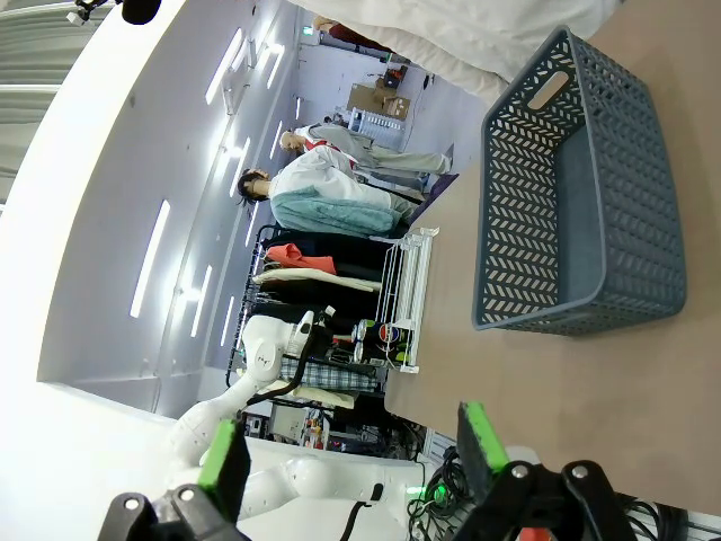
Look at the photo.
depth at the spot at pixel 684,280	0.30 meters.
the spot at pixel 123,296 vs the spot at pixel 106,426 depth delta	1.37 meters.
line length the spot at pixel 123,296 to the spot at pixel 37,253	0.85 meters.
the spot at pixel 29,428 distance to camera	0.95 meters.
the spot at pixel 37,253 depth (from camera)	1.55 meters.
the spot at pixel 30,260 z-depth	1.54 meters.
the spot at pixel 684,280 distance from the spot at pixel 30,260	2.29 meters.
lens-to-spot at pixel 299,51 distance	5.04 meters.
